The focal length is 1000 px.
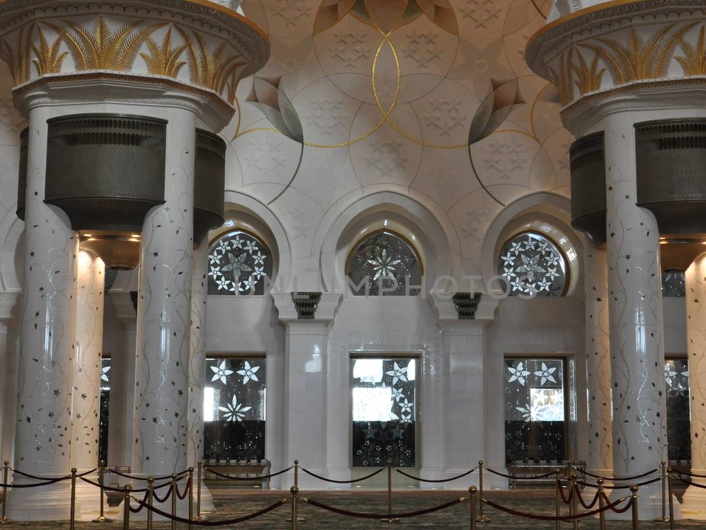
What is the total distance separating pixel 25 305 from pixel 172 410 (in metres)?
1.87

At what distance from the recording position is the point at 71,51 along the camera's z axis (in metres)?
10.3

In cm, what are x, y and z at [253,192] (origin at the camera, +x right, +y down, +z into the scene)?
(-150, -110, 1524)

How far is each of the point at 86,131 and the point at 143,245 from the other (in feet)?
4.23

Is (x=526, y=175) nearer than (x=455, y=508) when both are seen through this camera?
No

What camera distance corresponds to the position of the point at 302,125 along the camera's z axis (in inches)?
608

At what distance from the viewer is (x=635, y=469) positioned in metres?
10.1

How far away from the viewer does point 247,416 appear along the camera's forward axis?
50.5 ft

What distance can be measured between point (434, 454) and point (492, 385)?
139 centimetres

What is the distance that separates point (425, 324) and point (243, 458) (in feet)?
11.3

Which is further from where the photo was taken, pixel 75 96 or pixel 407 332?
pixel 407 332

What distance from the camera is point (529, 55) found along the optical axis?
11.5m

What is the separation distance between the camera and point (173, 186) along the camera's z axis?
10414 mm

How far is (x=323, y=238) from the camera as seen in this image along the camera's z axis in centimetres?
1508

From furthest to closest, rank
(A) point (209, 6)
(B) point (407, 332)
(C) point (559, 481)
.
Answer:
(B) point (407, 332)
(A) point (209, 6)
(C) point (559, 481)

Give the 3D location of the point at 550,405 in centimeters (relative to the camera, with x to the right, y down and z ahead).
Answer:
(308, 219, 1555)

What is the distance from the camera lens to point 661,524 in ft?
31.9

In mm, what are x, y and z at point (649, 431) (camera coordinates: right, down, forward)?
(3031, 1695, 10125)

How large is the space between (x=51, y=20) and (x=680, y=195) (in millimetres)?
6635

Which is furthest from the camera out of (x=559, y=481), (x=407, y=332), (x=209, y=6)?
(x=407, y=332)

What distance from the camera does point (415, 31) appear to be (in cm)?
1558

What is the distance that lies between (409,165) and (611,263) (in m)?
5.35

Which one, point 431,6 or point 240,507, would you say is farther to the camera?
point 431,6
